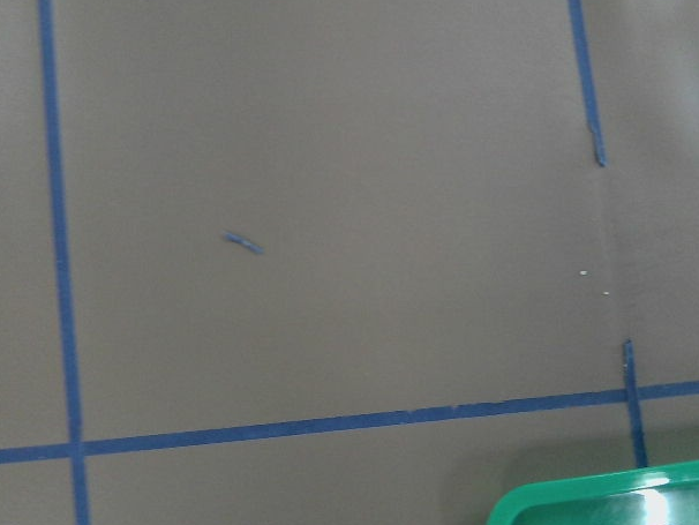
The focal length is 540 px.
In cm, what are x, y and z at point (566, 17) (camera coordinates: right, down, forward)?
(17.0, -19.1, 42.1)

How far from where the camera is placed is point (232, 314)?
0.38 metres

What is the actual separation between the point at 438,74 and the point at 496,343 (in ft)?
0.68

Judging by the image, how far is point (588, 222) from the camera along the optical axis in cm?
40.9

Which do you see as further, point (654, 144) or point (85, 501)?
point (654, 144)

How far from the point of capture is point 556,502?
35.6 centimetres

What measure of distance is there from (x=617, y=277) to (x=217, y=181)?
12.09 inches

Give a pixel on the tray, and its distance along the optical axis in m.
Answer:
(598, 503), 0.363 m

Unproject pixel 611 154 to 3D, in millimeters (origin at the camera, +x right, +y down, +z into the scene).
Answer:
(202, -83, 415)

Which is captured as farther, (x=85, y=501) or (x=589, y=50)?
(x=589, y=50)

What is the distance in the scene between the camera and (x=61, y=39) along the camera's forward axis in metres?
0.39

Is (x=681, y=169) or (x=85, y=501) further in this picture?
(x=681, y=169)

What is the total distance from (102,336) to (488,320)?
0.28 m

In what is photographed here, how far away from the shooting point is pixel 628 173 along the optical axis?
1.359 feet

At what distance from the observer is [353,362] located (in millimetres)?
386

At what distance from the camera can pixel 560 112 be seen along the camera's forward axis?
1.360 feet

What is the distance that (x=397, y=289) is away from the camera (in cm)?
39.4

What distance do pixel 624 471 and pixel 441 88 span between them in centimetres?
31.4
